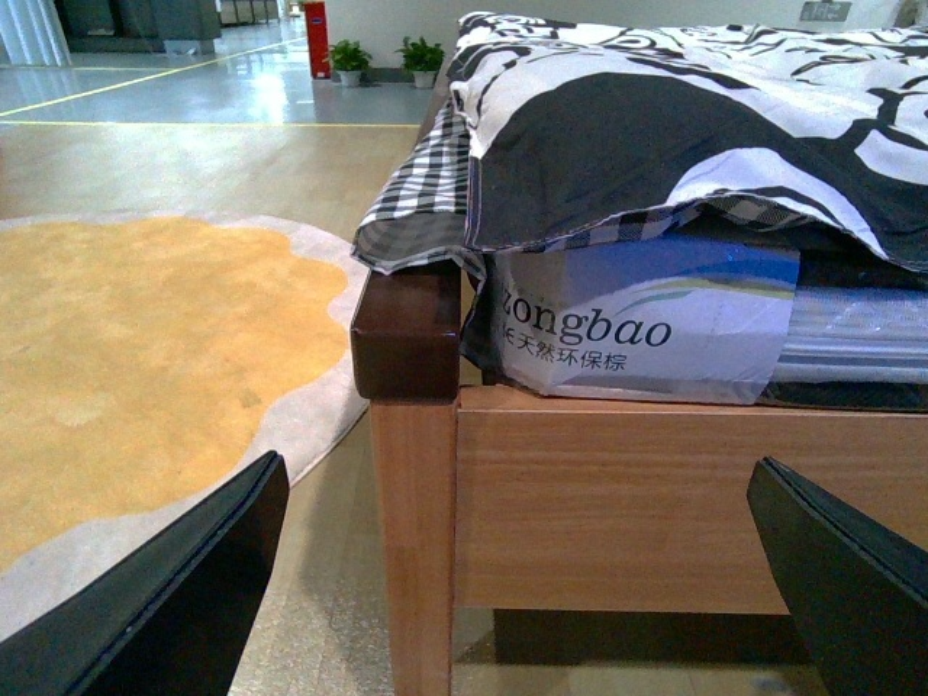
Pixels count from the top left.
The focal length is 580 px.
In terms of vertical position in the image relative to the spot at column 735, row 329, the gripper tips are further down.
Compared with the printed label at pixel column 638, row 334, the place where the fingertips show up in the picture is lower.
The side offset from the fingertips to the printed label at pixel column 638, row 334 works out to 6.5 cm right.
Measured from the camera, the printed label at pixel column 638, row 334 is 24.4 cm away.
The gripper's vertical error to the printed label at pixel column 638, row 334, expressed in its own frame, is 4.5 cm down.
